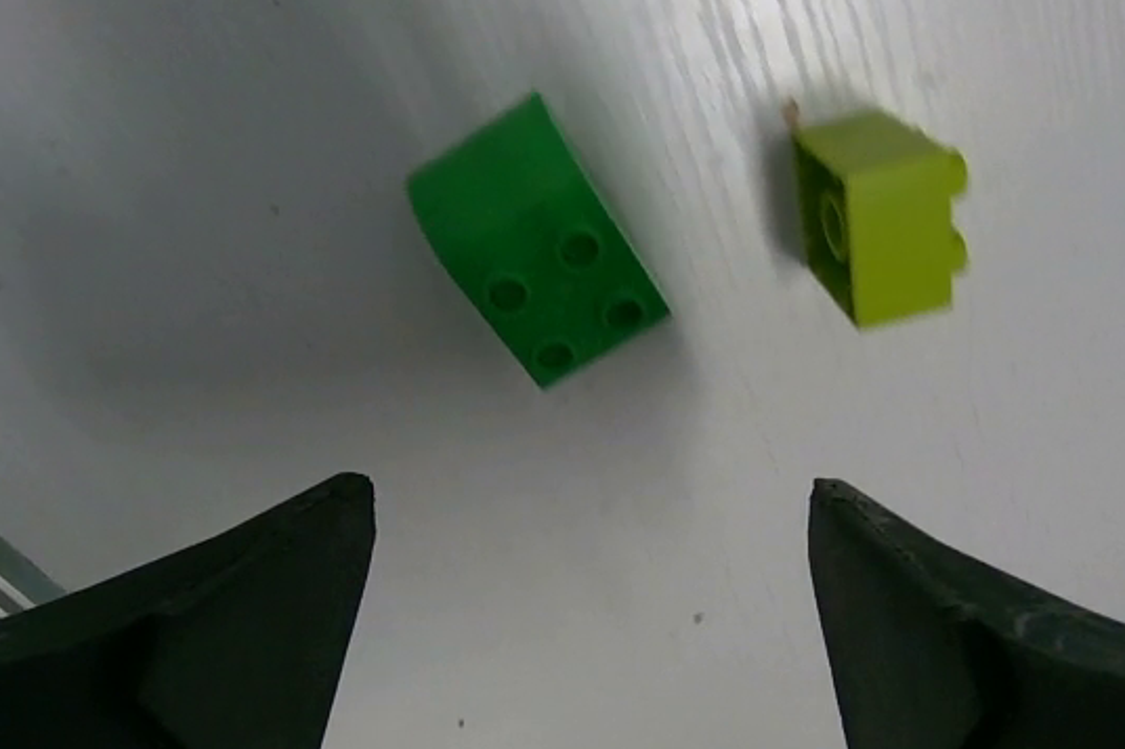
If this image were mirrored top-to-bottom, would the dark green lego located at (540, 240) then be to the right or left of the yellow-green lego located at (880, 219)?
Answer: left
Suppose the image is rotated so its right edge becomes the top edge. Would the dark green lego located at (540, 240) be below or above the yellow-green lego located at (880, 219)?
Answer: below
